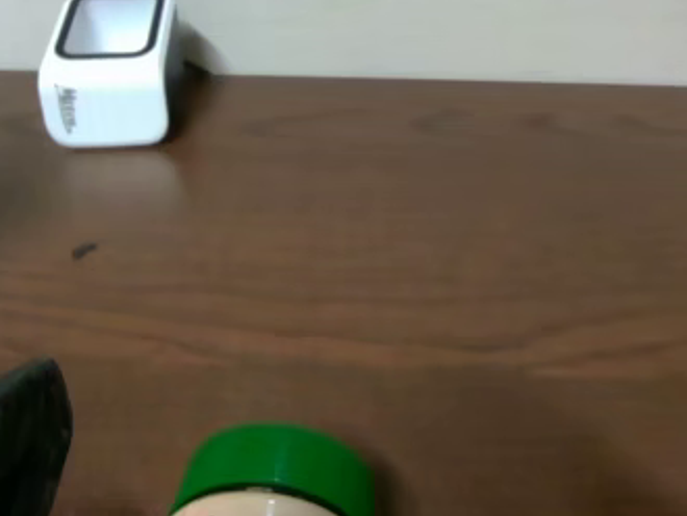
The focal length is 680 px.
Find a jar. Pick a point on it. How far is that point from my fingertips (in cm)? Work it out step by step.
Where the fingertips would meet: pixel (400, 424), depth: about 9.5 cm
Jar: pixel (275, 498), depth: about 19.3 cm
Forward = object depth - fingertip depth = 19.3 - 9.5 = 9.8 cm
Right of the fingertips: about -3.6 cm
Down from the fingertips: about 5.8 cm
Straight-line distance = sqrt(forward^2 + right^2 + down^2) = sqrt(9.8^2 + (-3.6)^2 + 5.8^2) = 11.9 cm
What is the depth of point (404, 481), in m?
0.271
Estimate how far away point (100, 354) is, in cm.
32.7
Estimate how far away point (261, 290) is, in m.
0.370
